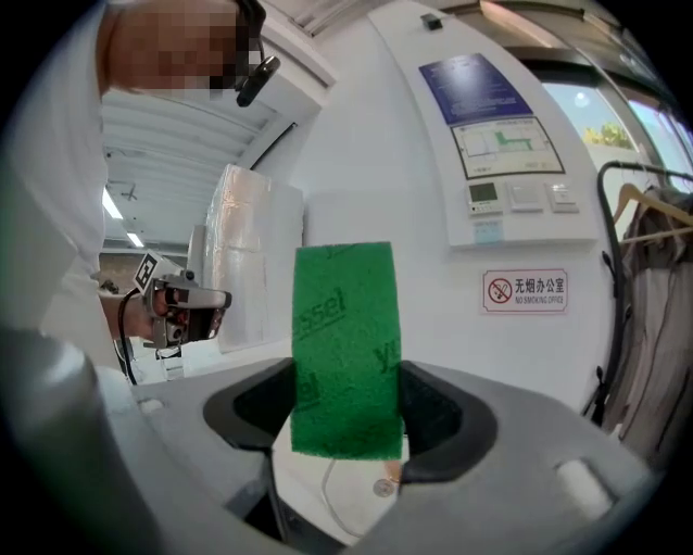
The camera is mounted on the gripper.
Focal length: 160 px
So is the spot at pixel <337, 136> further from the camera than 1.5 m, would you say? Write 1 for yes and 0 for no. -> 0
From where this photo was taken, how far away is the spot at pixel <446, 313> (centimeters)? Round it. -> 43 cm.
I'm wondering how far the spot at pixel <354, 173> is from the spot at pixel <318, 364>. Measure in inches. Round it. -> 29 in.
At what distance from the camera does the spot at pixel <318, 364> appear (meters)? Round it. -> 0.09 m.
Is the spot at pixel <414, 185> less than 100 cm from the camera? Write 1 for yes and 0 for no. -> 1
